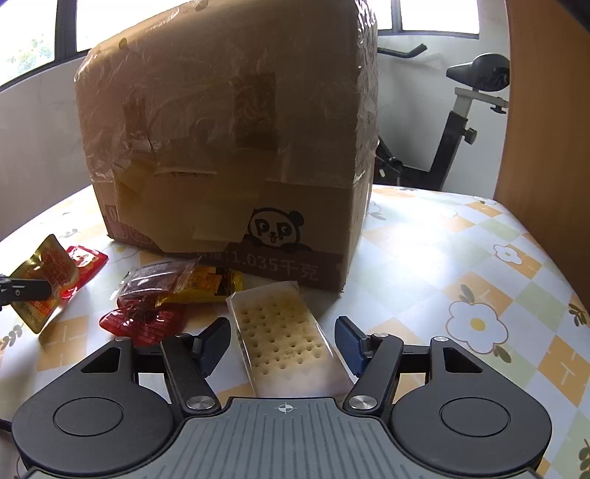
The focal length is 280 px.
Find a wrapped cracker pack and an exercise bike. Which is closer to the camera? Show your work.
Wrapped cracker pack: at (284, 332), depth ≈ 13.7 cm
Exercise bike: at (465, 111), depth ≈ 63.1 cm
Comparison: 13.7 < 63.1
Closer to the camera: wrapped cracker pack
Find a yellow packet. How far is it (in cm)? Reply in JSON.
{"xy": [207, 284], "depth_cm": 20.8}
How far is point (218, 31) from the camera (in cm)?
12.4
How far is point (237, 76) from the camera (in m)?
0.143
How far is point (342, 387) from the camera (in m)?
0.113
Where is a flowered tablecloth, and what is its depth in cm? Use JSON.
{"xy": [461, 265], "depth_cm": 23.4}
